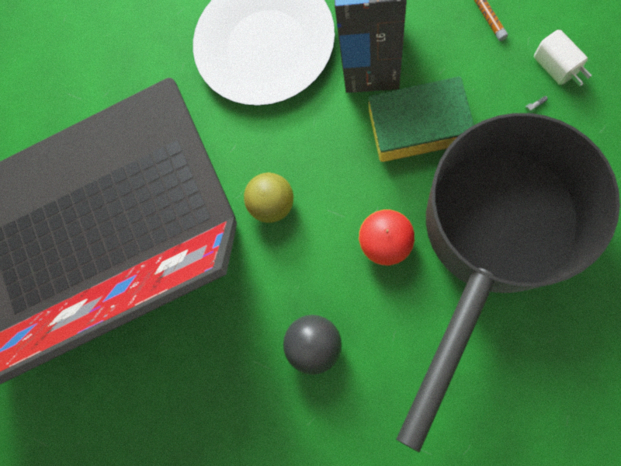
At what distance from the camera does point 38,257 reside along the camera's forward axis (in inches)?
24.66

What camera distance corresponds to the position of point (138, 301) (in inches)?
17.19

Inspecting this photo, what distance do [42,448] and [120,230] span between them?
10.44 inches

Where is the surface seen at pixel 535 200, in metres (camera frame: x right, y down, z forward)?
(0.251, -0.036, 0.573)

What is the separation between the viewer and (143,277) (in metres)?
0.519

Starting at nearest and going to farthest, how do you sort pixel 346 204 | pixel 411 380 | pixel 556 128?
pixel 556 128 < pixel 411 380 < pixel 346 204

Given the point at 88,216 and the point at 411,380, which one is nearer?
the point at 411,380

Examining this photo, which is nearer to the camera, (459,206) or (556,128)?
(556,128)

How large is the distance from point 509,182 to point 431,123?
4.40 inches

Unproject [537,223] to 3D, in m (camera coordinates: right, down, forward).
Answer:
(0.251, -0.011, 0.568)

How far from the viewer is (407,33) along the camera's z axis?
0.638 m

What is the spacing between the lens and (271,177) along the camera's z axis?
1.869 ft

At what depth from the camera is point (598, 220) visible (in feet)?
1.665

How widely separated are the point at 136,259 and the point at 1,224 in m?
0.188

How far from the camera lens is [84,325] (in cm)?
44.6

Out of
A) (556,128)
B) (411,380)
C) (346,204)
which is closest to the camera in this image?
(556,128)

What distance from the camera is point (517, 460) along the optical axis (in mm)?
526

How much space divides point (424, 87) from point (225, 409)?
42.6 cm

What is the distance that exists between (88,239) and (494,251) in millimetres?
476

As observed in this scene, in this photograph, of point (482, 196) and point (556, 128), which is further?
point (482, 196)

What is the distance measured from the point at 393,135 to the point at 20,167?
472mm

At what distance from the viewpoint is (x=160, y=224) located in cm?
61.5

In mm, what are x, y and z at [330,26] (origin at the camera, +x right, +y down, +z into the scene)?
(24, -253, 630)
